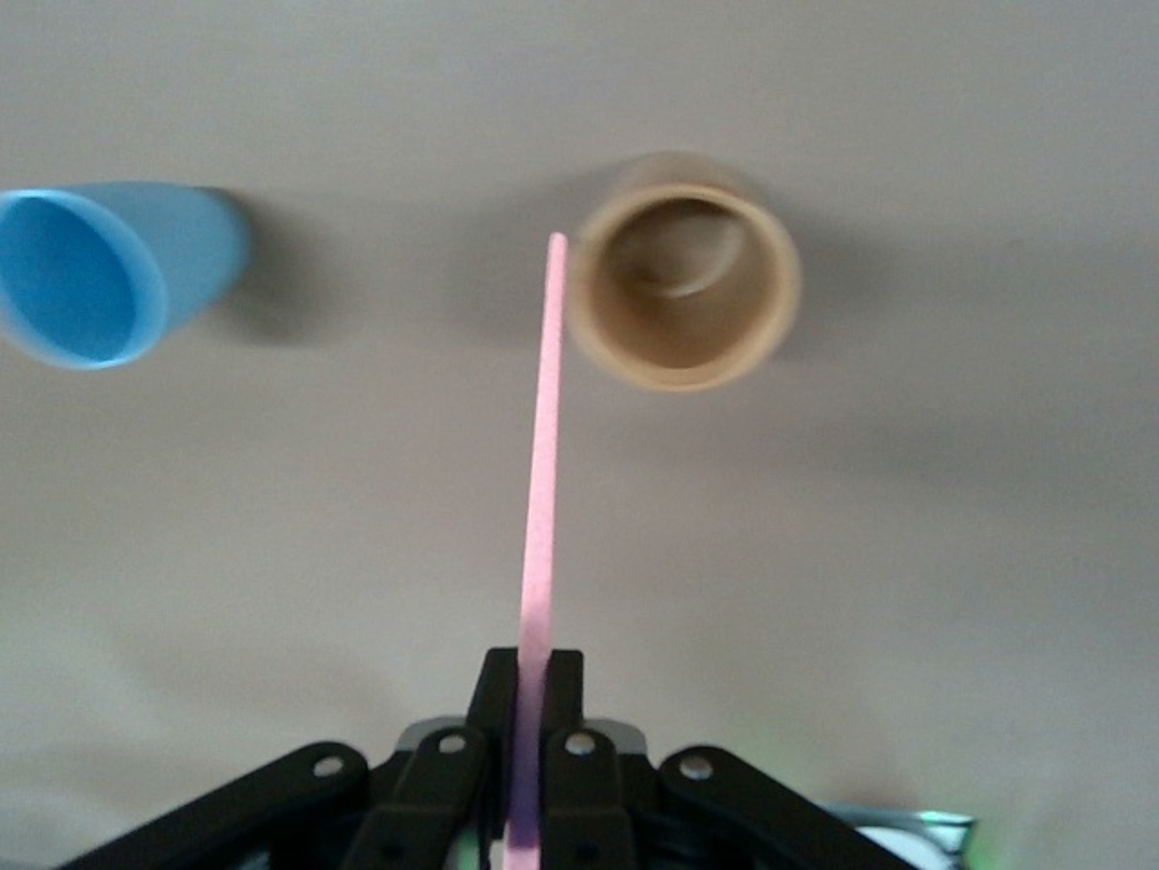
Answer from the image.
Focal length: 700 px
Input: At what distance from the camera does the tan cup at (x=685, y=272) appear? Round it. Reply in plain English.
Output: 38 cm from the camera.
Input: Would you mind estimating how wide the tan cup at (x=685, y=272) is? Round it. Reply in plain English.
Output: Around 9 cm, I'd say.
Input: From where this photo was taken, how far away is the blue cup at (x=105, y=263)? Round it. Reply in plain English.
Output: 36 cm, roughly.
